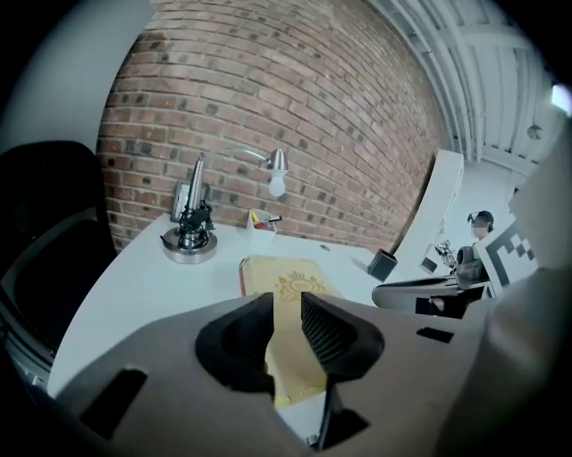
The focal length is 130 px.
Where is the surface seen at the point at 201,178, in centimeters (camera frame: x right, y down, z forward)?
(-18.8, -10.9, 26.4)

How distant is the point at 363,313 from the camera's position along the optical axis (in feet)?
0.213

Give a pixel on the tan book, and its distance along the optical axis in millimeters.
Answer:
(284, 273), 225 millimeters

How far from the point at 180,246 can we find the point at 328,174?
61.1 cm

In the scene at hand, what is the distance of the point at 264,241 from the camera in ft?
1.527

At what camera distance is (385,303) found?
4.66 inches

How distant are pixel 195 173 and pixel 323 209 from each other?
55.7cm

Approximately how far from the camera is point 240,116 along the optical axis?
367 mm

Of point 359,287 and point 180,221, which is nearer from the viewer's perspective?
point 180,221

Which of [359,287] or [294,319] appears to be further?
[359,287]

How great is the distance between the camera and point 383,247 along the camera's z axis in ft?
3.585

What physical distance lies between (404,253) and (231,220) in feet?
4.830

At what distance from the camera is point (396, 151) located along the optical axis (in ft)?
2.141

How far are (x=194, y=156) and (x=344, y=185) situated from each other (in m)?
0.660

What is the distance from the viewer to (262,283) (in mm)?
191

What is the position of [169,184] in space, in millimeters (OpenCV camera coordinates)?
(-411, -154, 379)

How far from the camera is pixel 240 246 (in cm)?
42.4

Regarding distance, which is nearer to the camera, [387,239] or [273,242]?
[273,242]
